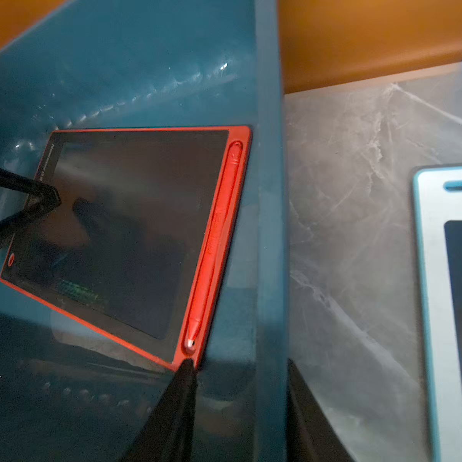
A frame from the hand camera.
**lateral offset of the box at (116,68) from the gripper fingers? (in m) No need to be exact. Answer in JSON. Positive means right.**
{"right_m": -0.09}

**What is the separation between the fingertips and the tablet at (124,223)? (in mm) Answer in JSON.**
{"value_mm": 130}

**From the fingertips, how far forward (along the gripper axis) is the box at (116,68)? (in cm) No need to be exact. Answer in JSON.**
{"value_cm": 16}

